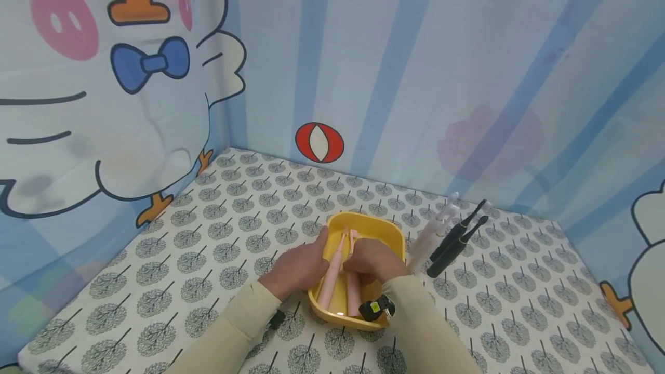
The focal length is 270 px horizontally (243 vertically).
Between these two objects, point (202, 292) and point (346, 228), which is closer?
point (202, 292)

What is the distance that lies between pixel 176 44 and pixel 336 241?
1.651ft

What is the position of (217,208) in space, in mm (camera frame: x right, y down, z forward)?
(-265, 54, 614)

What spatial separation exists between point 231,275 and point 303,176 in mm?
349

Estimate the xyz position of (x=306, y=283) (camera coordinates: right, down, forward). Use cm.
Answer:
(-4.2, 16.4, 41.4)

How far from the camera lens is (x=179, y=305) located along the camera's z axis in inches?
17.39

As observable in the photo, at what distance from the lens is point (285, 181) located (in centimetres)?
72.3

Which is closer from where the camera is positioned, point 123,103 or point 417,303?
point 417,303

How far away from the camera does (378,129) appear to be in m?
0.689

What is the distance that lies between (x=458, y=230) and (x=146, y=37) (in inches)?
25.86

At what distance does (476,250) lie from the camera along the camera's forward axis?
648 millimetres

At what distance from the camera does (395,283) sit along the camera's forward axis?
0.388 metres

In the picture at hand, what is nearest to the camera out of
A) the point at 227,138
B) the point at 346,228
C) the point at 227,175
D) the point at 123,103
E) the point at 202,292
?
the point at 123,103

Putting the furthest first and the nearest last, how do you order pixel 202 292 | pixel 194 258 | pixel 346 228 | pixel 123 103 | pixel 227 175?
pixel 227 175 > pixel 346 228 > pixel 194 258 > pixel 202 292 > pixel 123 103

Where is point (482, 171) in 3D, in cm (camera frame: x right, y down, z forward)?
(39.8, -4.6, 71.9)

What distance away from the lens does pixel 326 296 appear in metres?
0.475

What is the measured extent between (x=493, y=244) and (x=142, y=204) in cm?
79.4

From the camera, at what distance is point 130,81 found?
0.404 m

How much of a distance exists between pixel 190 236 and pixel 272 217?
17.1cm

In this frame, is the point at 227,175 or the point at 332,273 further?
the point at 227,175

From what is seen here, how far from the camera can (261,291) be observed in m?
0.381

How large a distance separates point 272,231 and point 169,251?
19.6 cm

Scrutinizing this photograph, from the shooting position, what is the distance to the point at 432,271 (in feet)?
1.870
